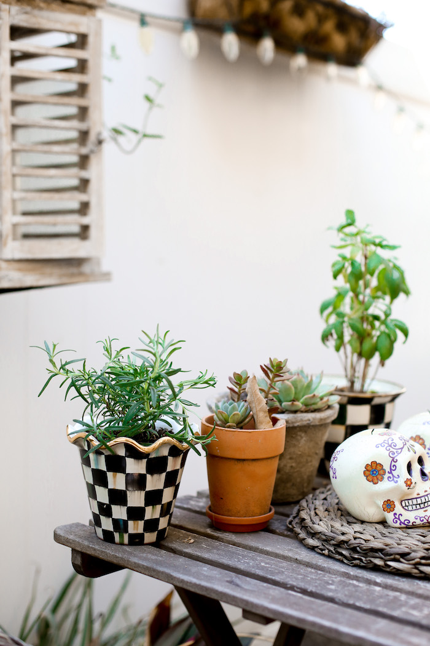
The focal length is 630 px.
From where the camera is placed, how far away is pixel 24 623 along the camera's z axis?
1.52 meters

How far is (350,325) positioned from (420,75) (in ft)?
7.03

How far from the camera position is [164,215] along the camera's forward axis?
1.91 m

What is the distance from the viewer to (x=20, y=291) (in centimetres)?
148

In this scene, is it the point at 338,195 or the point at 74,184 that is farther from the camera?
the point at 338,195

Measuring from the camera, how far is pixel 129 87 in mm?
1799

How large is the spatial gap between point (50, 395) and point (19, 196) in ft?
1.92

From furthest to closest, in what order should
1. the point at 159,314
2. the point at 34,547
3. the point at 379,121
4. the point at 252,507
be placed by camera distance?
the point at 379,121
the point at 159,314
the point at 34,547
the point at 252,507

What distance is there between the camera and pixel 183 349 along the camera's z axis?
1960 millimetres

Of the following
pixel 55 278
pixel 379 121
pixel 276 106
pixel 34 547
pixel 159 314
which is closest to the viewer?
pixel 55 278

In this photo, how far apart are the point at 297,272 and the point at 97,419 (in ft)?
5.07

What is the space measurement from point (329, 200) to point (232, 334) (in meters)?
0.77

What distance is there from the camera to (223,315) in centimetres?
210

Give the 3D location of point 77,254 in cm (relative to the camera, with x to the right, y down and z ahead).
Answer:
(-28, -14, 125)

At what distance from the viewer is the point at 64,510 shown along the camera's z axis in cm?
164

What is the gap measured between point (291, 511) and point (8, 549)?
0.79 metres

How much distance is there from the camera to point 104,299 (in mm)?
1755

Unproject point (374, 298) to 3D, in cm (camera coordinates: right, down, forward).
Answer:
(34, -5, 133)

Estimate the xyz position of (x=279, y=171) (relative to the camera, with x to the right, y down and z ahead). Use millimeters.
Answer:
(235, -554, 2287)

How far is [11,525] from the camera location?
60.1 inches

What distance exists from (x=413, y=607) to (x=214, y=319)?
1393 mm

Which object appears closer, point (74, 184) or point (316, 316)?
point (74, 184)

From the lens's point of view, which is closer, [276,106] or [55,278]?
[55,278]
